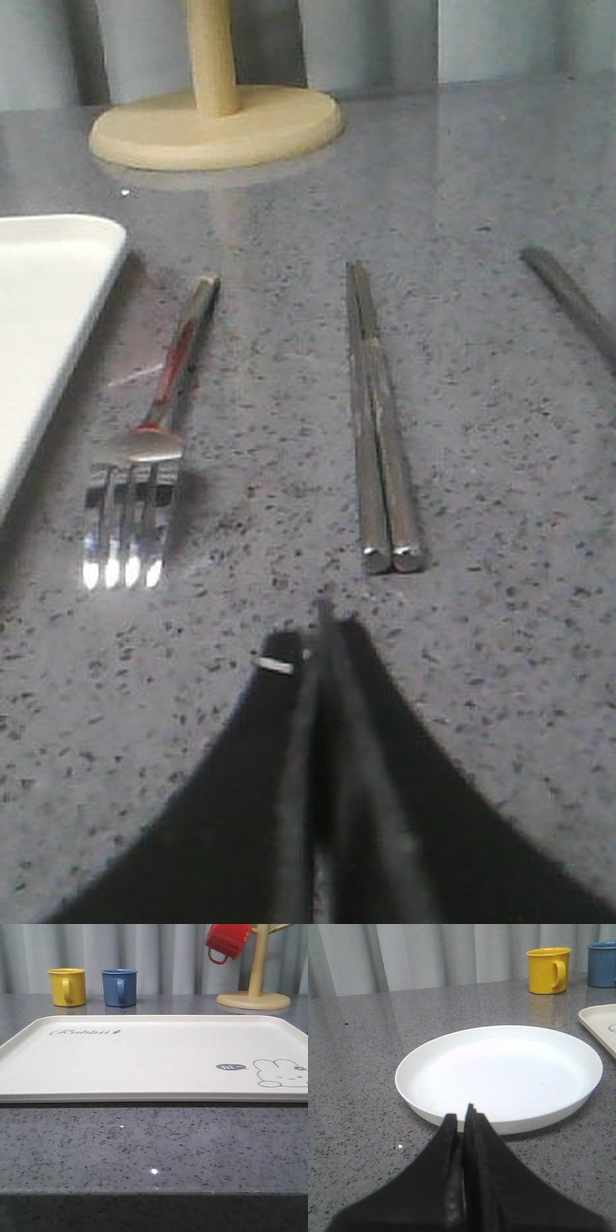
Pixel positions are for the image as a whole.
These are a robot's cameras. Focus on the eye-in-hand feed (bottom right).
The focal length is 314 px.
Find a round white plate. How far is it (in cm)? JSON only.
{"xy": [498, 1074], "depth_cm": 30.8}
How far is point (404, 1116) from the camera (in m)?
0.261
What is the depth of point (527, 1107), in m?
0.251
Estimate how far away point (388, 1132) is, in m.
0.244
